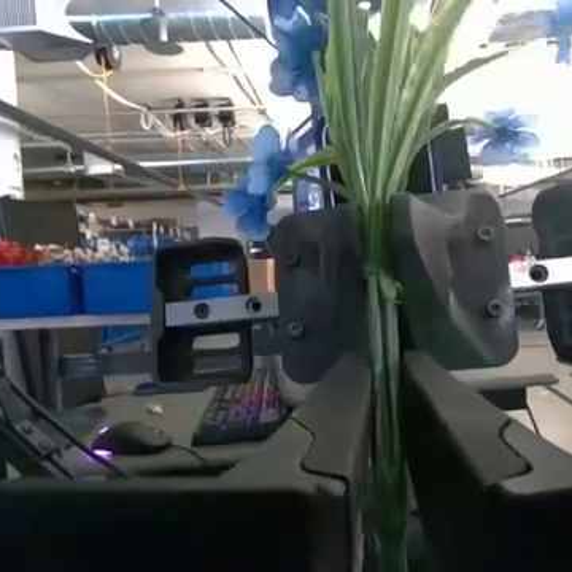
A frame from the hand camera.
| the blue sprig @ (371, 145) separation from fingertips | 53 millimetres |
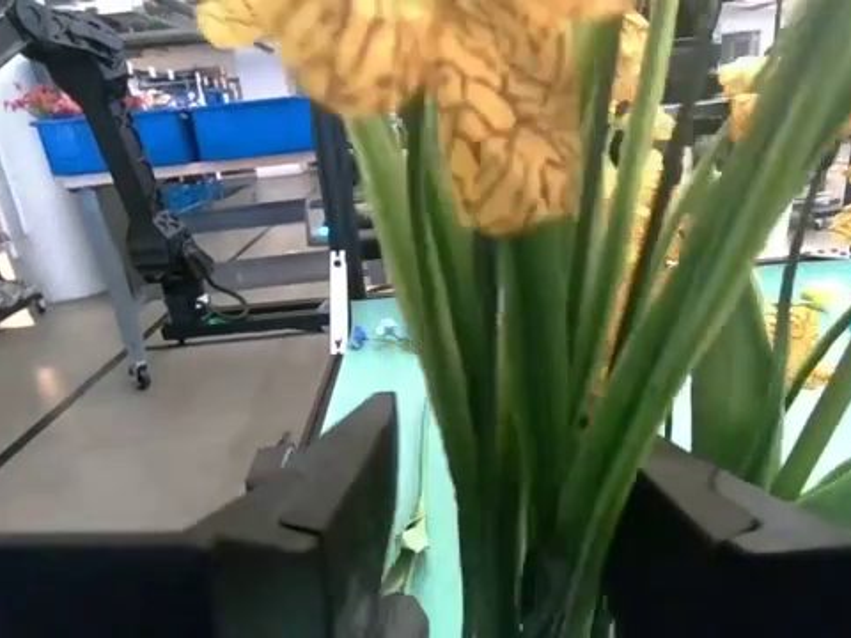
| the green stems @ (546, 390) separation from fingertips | 40 millimetres |
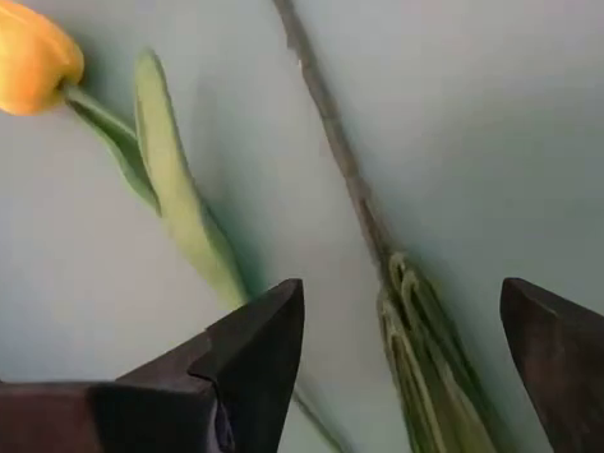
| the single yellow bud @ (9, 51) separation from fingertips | 147 millimetres |
